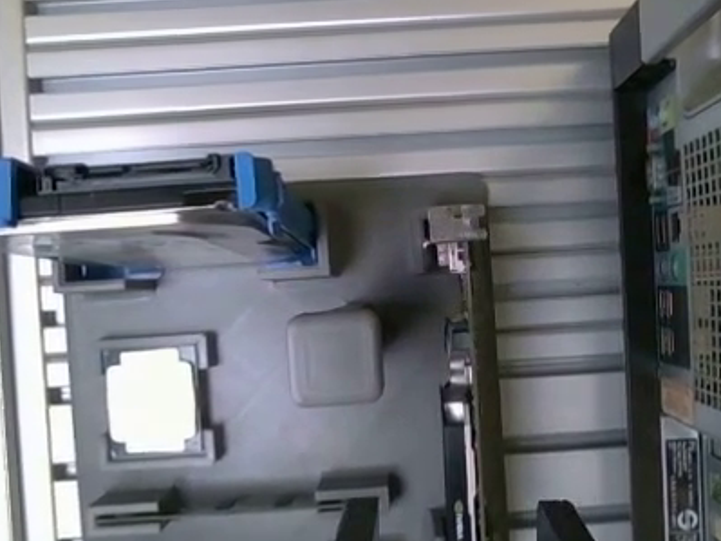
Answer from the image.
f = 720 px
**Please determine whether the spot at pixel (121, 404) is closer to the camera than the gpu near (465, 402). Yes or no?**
no

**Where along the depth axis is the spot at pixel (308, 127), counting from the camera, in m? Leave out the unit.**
0.371

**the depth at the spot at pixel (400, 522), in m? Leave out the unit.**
0.357

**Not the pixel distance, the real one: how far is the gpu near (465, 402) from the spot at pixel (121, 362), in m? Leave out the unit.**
0.171

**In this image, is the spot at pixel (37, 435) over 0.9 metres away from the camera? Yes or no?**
no

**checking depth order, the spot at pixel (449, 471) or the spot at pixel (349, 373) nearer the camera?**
spot at pixel (349, 373)

